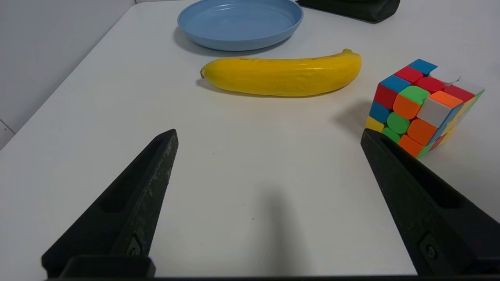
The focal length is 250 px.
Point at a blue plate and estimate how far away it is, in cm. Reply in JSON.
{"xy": [240, 23], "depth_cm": 43.6}
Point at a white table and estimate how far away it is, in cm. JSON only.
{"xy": [242, 195], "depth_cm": 20.1}
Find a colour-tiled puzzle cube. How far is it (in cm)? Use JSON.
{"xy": [423, 105], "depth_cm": 18.6}
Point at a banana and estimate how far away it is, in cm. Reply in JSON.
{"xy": [283, 76], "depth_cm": 26.7}
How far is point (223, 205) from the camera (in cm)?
19.5
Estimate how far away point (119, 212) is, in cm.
7.2
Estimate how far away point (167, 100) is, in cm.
29.5
